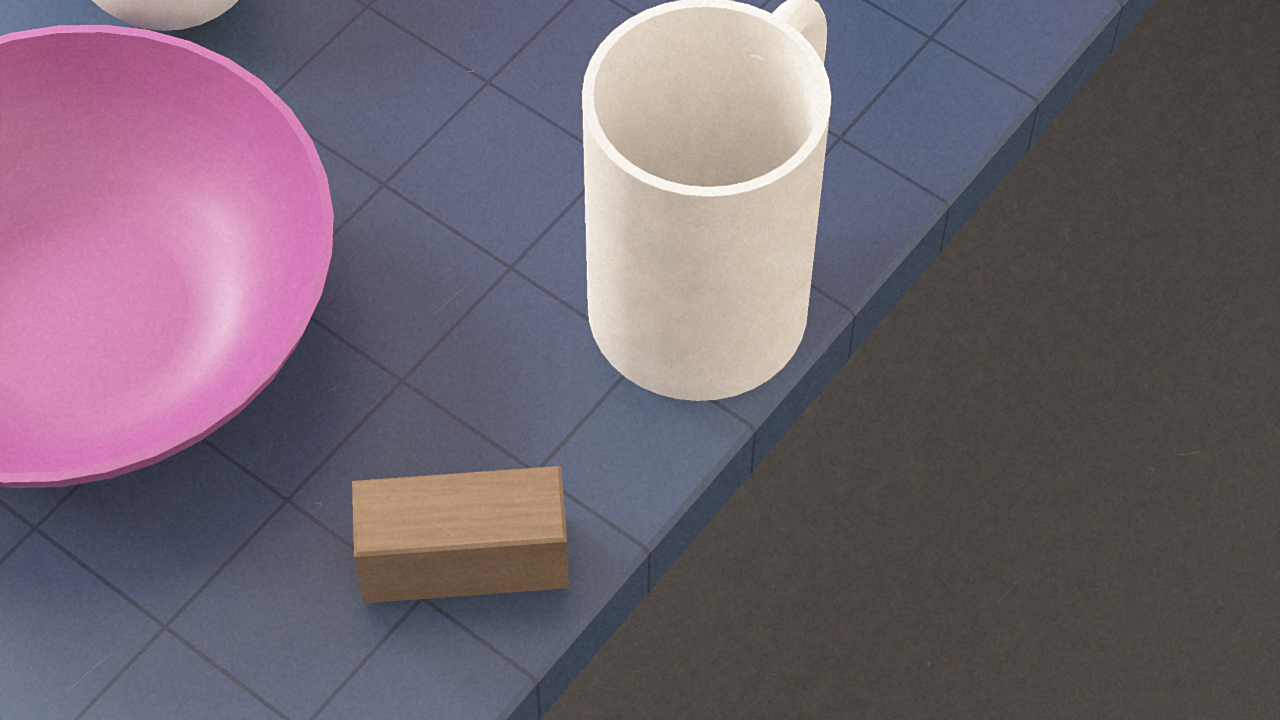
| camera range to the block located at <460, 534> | 72 centimetres |
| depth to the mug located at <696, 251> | 71 centimetres |
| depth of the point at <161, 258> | 80 centimetres |
